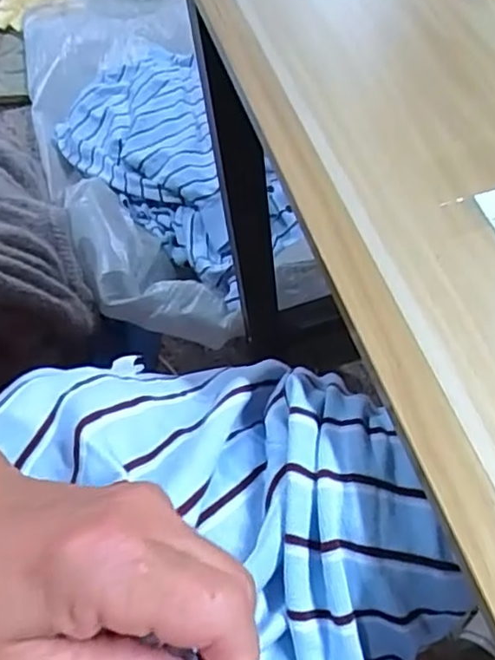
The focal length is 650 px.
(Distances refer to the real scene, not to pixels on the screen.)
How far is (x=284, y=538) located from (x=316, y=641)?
5.3 cm

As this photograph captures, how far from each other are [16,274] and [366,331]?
0.676 m

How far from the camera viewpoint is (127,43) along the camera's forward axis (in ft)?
5.135

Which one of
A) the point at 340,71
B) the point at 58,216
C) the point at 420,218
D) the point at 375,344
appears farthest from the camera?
the point at 58,216

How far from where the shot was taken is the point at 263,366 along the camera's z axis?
0.441m

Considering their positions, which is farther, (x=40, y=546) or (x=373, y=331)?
(x=373, y=331)

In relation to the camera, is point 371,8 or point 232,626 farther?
point 371,8

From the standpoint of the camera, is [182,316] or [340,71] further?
[182,316]

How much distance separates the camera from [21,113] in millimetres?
1481

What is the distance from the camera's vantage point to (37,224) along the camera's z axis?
0.974 m

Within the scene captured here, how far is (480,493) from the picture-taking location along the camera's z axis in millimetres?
289

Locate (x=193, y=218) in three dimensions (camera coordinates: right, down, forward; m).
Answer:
(-0.095, -0.199, 1.172)

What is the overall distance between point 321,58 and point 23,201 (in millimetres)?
636

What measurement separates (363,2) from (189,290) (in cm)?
63.8

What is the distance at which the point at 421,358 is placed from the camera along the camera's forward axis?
32.3 centimetres

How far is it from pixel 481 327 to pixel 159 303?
76.0 centimetres

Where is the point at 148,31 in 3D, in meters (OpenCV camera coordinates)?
(-0.234, -0.710, 1.563)

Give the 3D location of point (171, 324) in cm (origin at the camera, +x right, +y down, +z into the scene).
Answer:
(-12.3, -0.9, 106.6)

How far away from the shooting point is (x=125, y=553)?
0.176m

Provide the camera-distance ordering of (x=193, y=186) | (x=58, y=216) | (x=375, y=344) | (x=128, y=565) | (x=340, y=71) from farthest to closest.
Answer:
(x=193, y=186) → (x=58, y=216) → (x=340, y=71) → (x=375, y=344) → (x=128, y=565)

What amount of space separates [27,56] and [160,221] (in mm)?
640

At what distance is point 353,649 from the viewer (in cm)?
31.3

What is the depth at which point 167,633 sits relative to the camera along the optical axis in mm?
178
